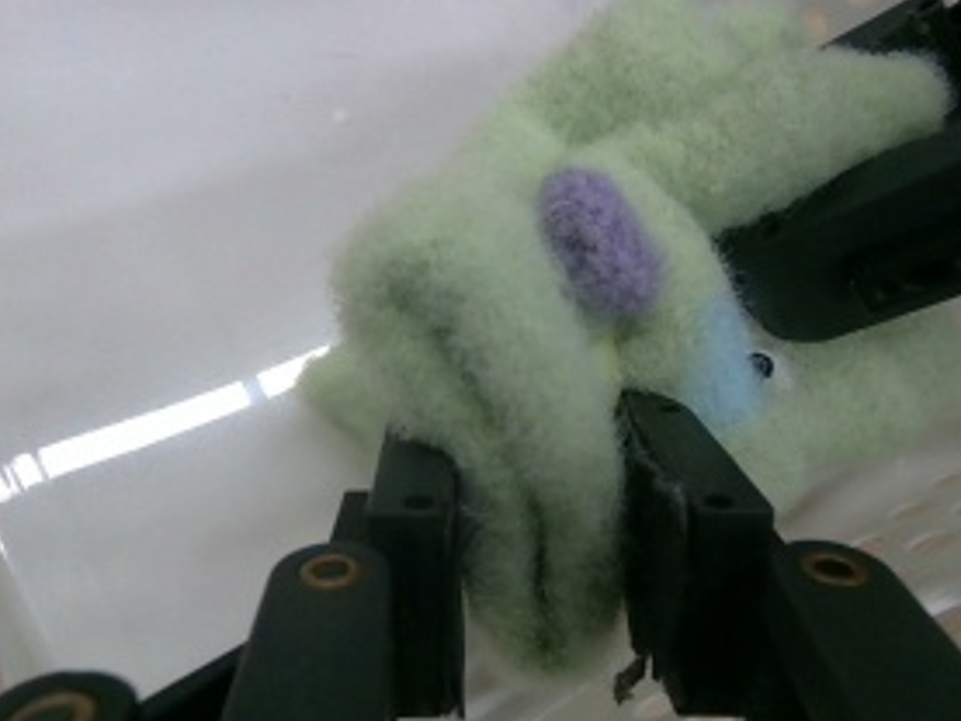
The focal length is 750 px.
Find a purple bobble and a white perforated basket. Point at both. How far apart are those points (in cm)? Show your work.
Purple bobble: pixel (594, 230), depth ≈ 8.3 cm
White perforated basket: pixel (64, 168), depth ≈ 15.0 cm
Offset in the image plane ≈ 9.9 cm
Depth offset = 15.0 - 8.3 = 6.7 cm
Total distance = √(offset in the image plane² + depth offset²) = √(9.9² + 6.7²) = 12.0 cm
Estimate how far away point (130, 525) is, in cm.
13.8
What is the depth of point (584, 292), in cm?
8.7
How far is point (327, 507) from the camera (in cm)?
14.9
